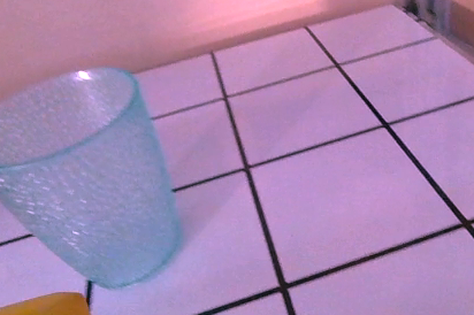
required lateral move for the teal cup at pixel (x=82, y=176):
left
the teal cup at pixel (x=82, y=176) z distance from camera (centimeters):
18.4
